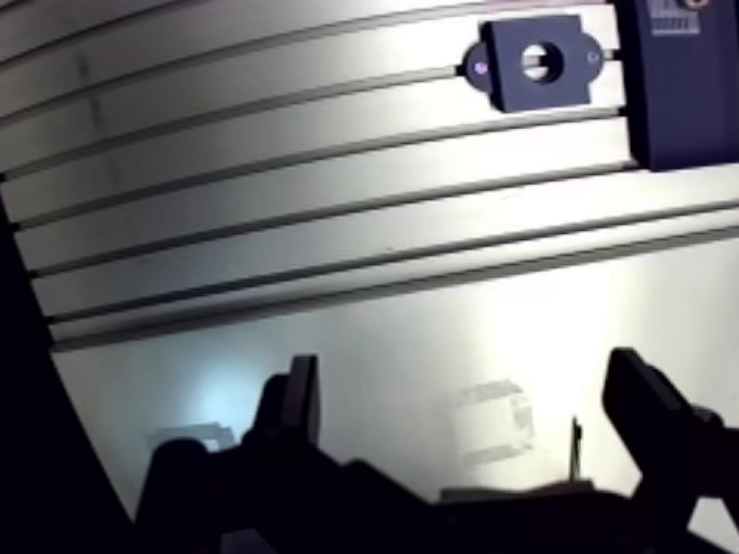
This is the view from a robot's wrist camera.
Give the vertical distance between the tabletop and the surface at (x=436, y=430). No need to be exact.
Its height is 0 cm.
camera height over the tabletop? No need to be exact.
The camera is at 49 cm.
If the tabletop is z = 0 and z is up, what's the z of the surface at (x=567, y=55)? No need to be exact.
Its height is 3 cm.
